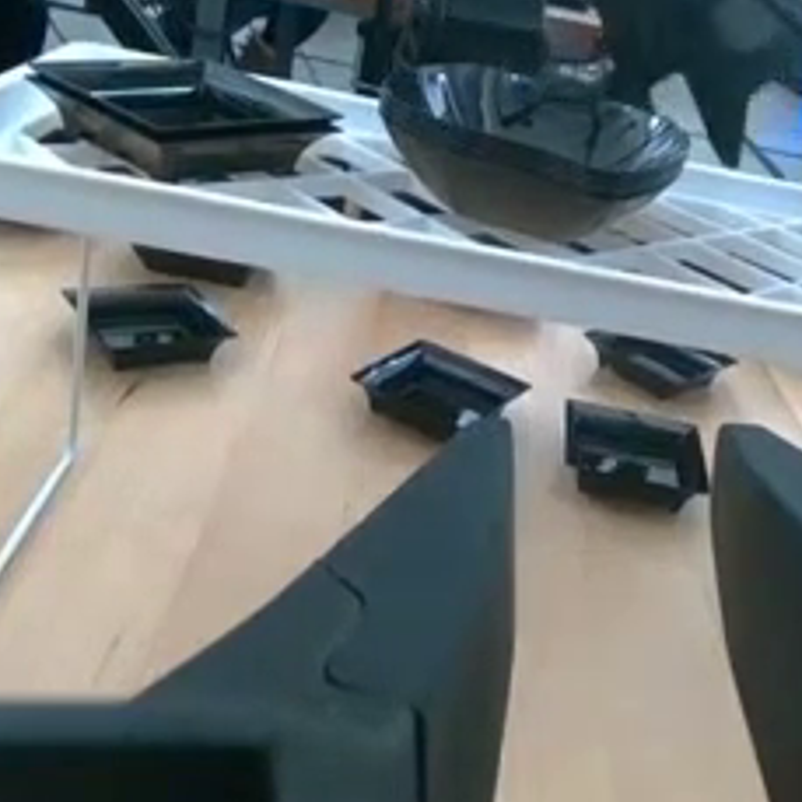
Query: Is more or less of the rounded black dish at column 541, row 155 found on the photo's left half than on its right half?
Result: less
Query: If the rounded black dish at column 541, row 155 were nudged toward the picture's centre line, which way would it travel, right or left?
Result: left
